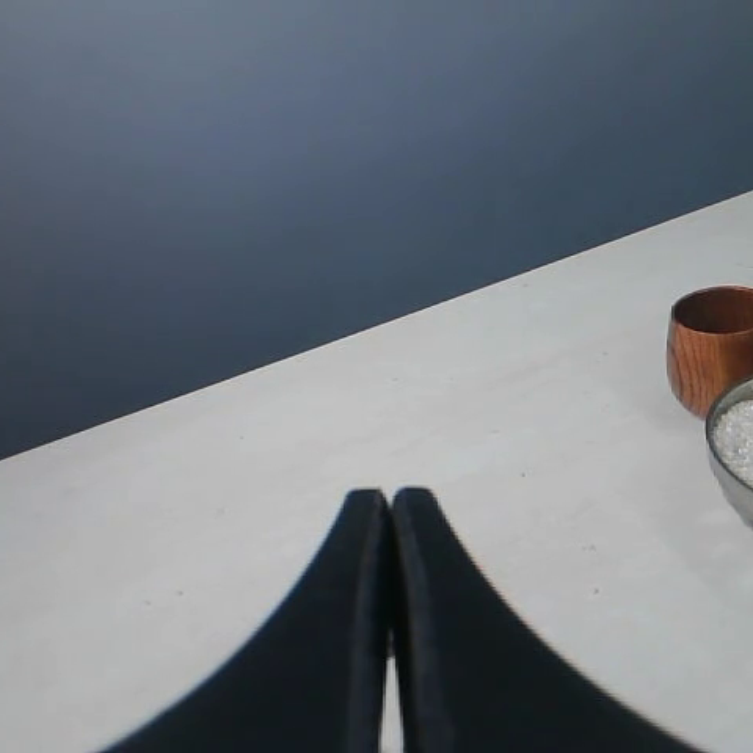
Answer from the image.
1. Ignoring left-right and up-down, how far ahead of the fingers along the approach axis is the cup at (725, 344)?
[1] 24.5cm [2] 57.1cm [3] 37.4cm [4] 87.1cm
[3]
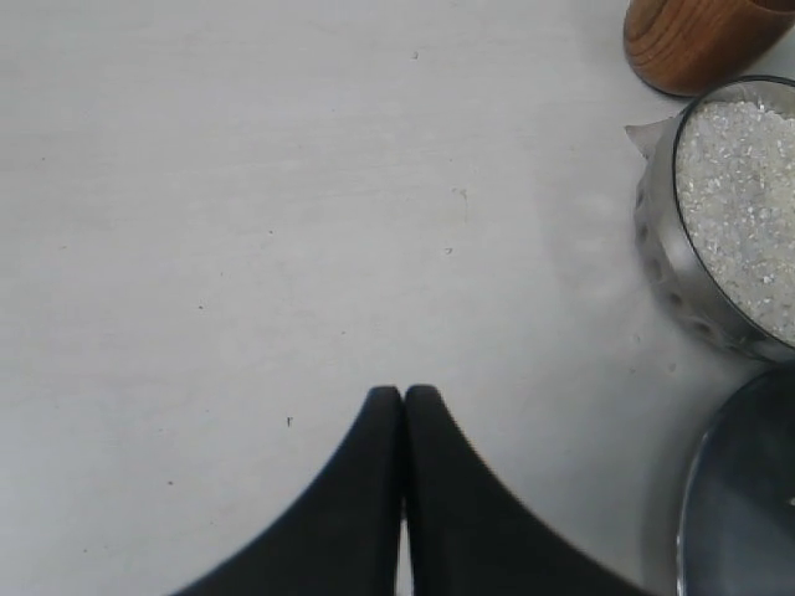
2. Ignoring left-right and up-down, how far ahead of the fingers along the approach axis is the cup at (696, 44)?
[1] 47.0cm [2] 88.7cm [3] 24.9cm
[3]
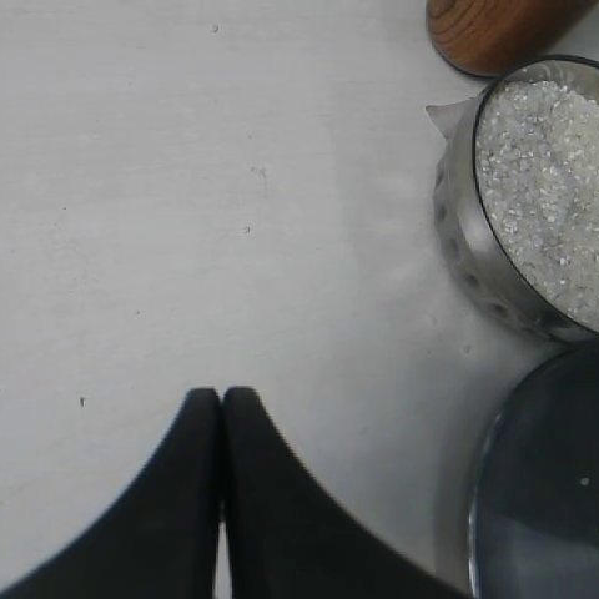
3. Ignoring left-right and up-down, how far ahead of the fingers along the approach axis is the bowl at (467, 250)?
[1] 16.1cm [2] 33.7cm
[1]
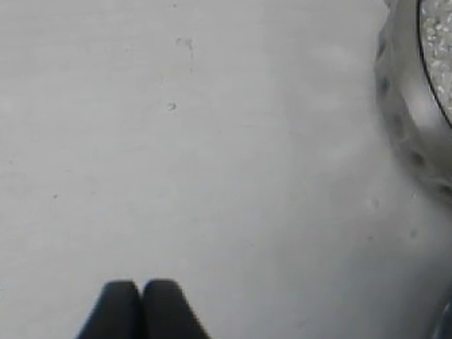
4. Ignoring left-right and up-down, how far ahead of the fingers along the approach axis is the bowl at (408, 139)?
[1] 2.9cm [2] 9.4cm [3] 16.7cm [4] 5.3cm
[3]
